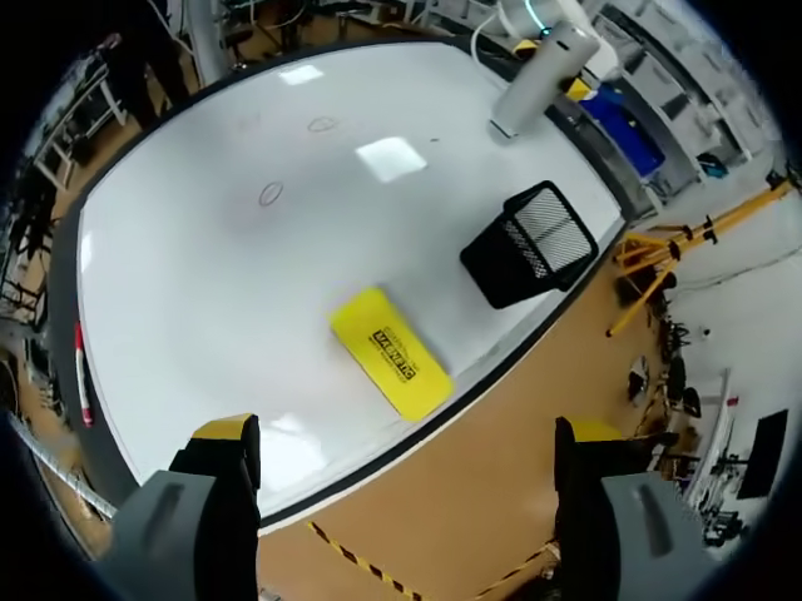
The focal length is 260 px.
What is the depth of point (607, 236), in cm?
33.8
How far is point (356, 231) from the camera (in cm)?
24.6
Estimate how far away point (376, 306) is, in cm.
20.7
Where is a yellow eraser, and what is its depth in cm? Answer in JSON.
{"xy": [374, 332], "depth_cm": 20.3}
